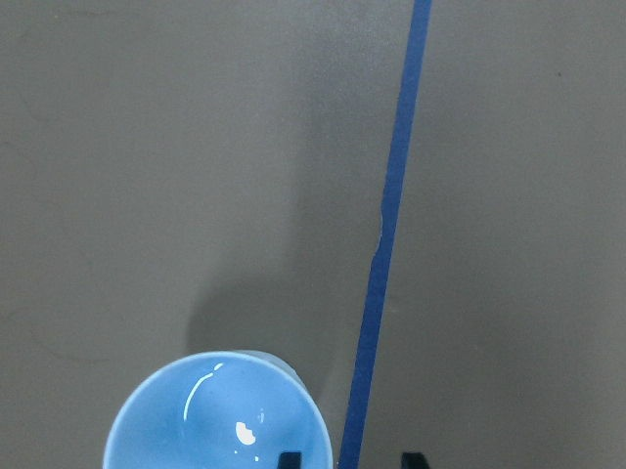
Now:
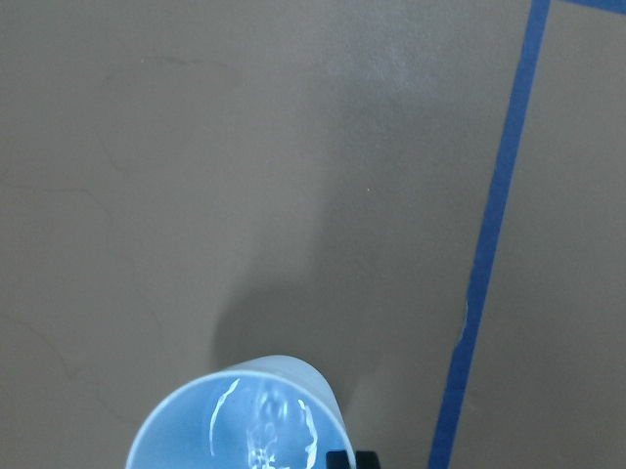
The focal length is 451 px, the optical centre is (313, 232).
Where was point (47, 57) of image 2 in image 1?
out of view
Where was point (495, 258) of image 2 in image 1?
[405, 172]
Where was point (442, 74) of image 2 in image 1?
out of view
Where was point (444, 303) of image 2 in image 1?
[361, 217]
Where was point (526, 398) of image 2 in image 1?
[442, 297]
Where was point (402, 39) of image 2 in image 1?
out of view
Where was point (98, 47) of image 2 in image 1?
out of view
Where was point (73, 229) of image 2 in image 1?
out of view
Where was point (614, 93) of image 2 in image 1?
out of view
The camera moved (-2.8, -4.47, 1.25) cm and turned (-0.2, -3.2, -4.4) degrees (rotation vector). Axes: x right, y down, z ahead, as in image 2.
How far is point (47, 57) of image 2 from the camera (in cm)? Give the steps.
In image 1: out of view, so can't triangulate
Estimated depth: about 27.1 cm
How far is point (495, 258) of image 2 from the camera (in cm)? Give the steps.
In image 1: (405, 172)
Lens distortion: small
Corrected for the turn = (405, 172) rotated by (0.2, 3.2, 4.4) degrees = (436, 178)
Parallax in y = 178 - 258 = -80 px
Pixels from centre = 178 - 232 = -54 px
Depth = (focal length * move down - pixels from centre * move ahead) / parallax = (451 * (-4.47) - (-54) * 1.25) / (-80) = (-2015.97 - (-67.5)) / (-80) = -1948.47 / (-80) = 24.4 cm
